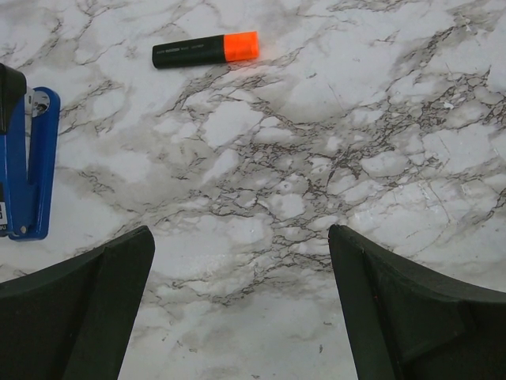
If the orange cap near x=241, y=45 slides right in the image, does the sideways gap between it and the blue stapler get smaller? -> no
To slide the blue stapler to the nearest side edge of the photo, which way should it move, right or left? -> left
